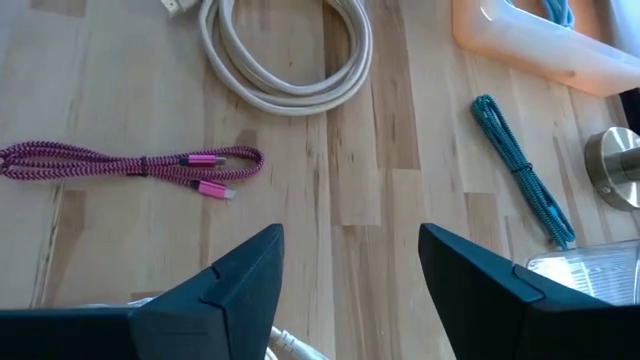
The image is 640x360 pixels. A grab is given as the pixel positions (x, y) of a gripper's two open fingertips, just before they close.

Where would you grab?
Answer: [[493, 169], [522, 146]]

